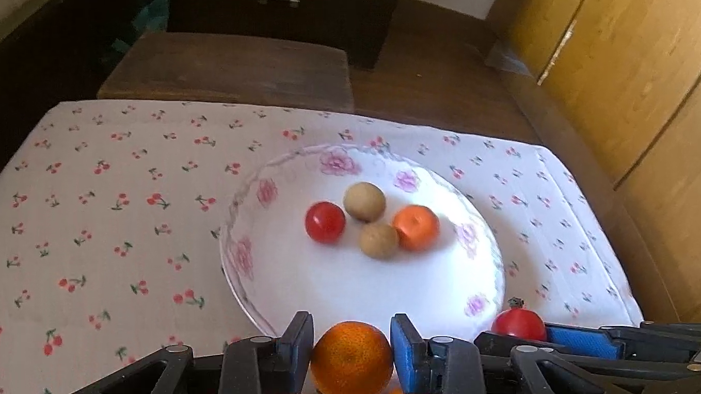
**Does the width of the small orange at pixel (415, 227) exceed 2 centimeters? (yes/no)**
yes

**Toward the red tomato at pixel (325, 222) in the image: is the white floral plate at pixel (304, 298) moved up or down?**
up

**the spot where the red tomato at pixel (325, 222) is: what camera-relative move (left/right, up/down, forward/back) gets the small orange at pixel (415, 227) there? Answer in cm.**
left by 6.2 centimeters; up by 0.3 centimeters; back by 1.7 centimeters

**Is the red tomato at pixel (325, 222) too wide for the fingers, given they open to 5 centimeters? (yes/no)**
no

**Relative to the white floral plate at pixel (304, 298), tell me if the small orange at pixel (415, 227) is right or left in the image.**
right

